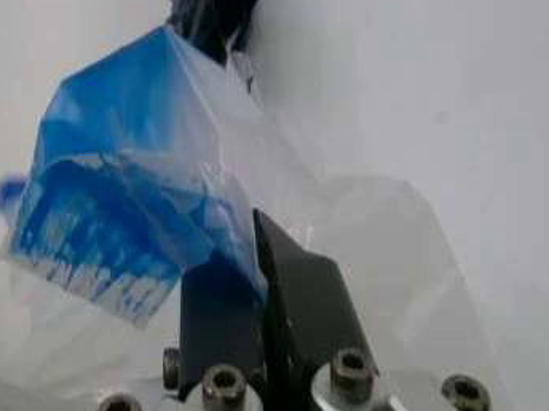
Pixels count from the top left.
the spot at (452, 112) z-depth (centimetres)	29.5
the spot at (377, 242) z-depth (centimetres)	29.6
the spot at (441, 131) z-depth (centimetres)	29.7
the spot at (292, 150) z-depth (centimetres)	32.3
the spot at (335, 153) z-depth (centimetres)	31.5
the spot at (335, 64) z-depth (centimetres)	31.7
